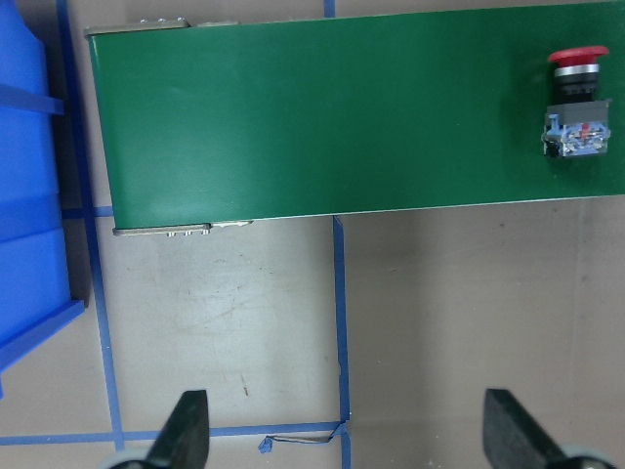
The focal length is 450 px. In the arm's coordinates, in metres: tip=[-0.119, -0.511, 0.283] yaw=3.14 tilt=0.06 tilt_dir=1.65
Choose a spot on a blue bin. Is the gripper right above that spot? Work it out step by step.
Blue bin: pixel (37, 307)
Where the gripper would land: (326, 247)
Offset right in the image: about -0.247 m
Offset up in the image: about -0.035 m
Image right, in the arm's axes = (cos(yaw), sin(yaw)) = (cos(3.14), sin(3.14)) = (-1.000, 0.002)
Image up, in the arm's axes = (-sin(yaw), cos(yaw)) = (-0.002, -1.000)
Move = offset right * image right + offset up * image up = -0.247 * (-1.000, 0.002) + (-0.035) * (-0.002, -1.000) = (0.247, 0.035) m
Goal = tip + move = (-0.119, -0.511) + (0.247, 0.035) = (0.128, -0.476) m
Distance to move = sqrt(0.247^2 + 0.035^2) = 0.249 m
Lined up (within 0.02 m)? 0.249 >= 0.02, so no
